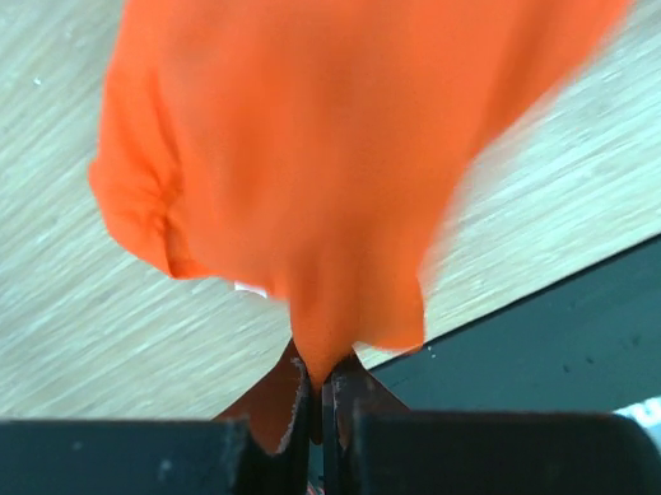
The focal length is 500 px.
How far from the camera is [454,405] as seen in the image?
36.7 cm

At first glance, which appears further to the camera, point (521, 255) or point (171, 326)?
point (171, 326)

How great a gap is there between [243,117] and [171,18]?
0.074 meters

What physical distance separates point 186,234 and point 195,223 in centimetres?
1.6

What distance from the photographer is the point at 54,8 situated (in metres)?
0.326

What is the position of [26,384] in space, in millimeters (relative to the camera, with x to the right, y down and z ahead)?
(-276, 125, 444)

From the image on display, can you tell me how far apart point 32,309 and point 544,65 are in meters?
0.418

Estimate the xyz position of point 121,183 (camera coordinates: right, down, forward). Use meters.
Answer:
(-0.128, -0.039, 0.309)

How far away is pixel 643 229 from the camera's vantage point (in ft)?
0.996

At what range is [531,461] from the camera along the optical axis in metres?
0.032

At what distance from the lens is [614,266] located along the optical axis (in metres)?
0.313

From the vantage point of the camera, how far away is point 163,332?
0.396 metres

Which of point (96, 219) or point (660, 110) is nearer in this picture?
point (660, 110)

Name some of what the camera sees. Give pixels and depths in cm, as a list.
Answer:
- cloth (307, 155): 25.7 cm

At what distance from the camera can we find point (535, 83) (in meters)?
0.278

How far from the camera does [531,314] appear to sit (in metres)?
0.333

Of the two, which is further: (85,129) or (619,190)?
(85,129)
